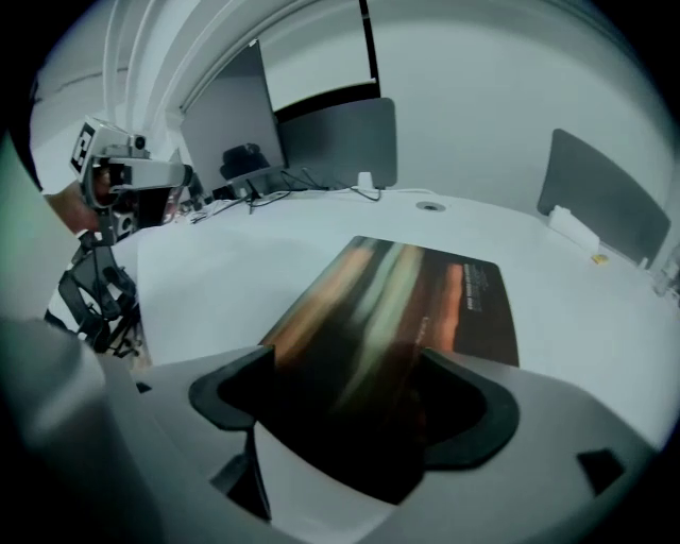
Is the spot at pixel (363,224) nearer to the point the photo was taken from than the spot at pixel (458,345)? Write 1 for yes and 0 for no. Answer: 0
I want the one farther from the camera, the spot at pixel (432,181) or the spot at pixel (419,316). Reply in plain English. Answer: Looks like the spot at pixel (432,181).
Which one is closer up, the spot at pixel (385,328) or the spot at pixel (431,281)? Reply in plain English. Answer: I'd say the spot at pixel (385,328).
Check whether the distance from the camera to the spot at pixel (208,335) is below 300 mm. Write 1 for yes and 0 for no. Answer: 1
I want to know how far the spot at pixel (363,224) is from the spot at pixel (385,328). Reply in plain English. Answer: About 207 mm.
